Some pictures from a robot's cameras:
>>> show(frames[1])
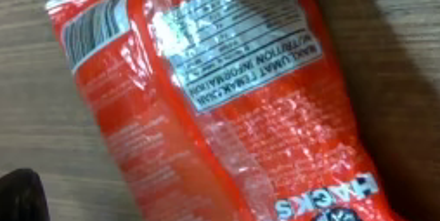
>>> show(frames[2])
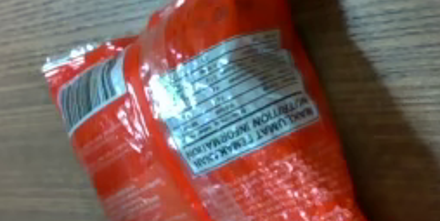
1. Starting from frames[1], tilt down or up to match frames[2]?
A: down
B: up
B: up
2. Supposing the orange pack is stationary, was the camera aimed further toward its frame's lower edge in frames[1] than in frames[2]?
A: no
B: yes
B: yes
